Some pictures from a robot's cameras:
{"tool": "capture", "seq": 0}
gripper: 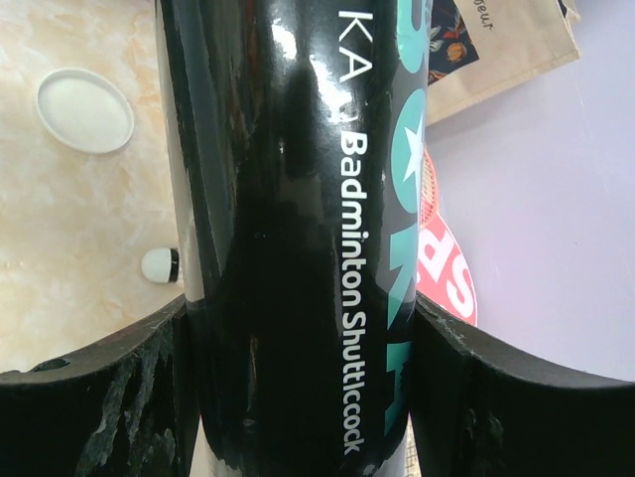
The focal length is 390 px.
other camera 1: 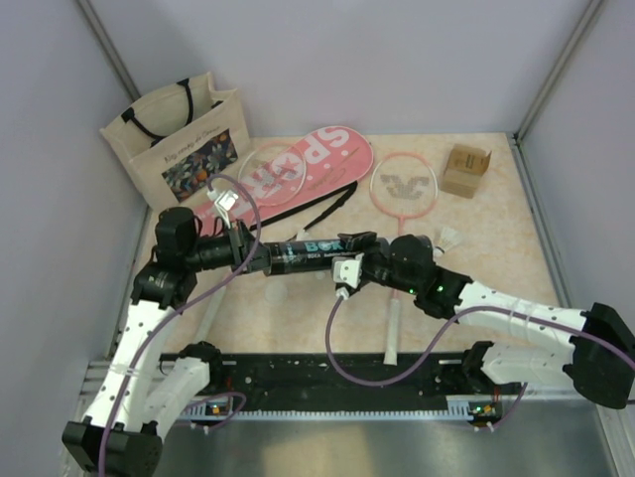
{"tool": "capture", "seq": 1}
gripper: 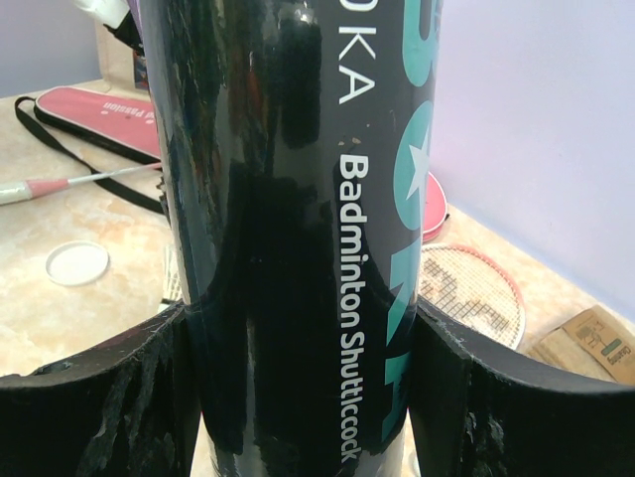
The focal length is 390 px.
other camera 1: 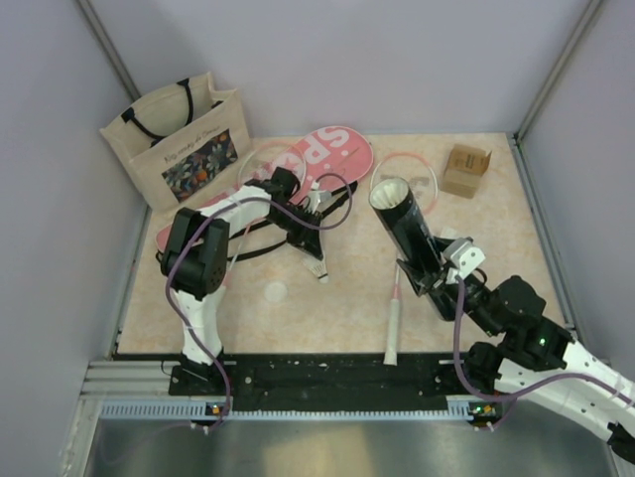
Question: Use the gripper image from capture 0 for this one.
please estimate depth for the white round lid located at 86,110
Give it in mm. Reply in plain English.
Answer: Roughly 292 millimetres.

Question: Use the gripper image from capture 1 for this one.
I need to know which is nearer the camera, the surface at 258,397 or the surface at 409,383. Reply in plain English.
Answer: The surface at 258,397 is in front.

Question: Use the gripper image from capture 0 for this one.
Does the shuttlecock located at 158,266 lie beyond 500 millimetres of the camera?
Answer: no

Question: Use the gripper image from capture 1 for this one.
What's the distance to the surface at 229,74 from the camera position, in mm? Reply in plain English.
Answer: I'd estimate 69 millimetres.

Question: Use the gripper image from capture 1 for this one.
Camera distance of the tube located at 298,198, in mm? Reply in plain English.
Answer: Depth: 76 millimetres.

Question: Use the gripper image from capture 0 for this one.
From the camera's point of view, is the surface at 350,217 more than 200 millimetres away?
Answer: no

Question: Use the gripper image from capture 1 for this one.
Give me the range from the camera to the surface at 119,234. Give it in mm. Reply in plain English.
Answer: I'd estimate 501 millimetres.

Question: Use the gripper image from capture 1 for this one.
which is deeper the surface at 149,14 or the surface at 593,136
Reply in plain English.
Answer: Looks like the surface at 593,136.

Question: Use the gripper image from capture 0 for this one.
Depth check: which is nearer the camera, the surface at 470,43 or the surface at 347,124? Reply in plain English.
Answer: Looks like the surface at 347,124.

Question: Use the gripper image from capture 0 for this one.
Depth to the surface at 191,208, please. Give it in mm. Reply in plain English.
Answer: Somewhere near 88 millimetres.

